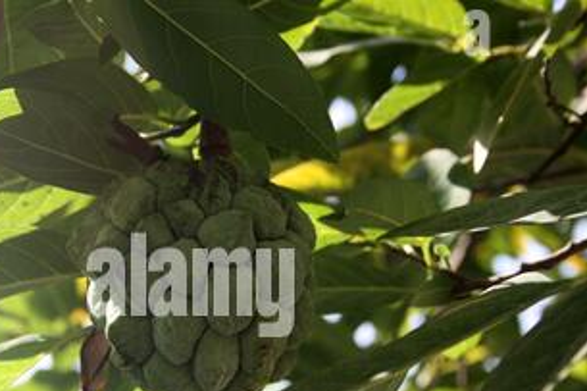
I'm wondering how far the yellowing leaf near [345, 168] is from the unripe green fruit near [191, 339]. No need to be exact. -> Approx. 337 millimeters.
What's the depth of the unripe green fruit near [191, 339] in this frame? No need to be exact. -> Approx. 616 millimeters.
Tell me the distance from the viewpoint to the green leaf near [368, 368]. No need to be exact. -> Approx. 604 millimeters.
